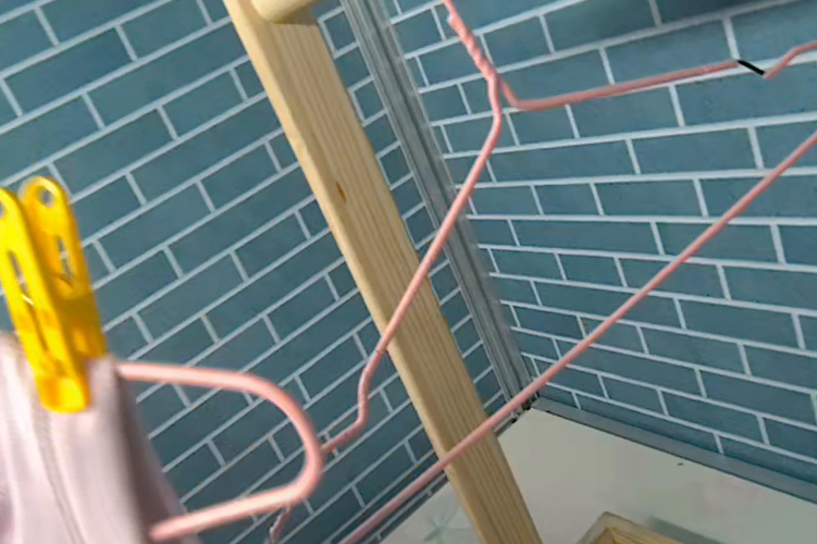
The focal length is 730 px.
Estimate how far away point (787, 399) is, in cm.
70.9
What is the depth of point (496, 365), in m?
1.047
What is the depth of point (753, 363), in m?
0.715
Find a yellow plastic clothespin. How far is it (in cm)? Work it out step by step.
Location: (26, 227)
Edge pixels: (9, 306), (89, 280)
Span in pixels = √((89 − 9)² + (306 − 280)²) = 84 px
Real span ≈ 2.1 cm
Depth = focal length × real span / span in pixels = 730 × 2.1 / 84 = 18.2 cm
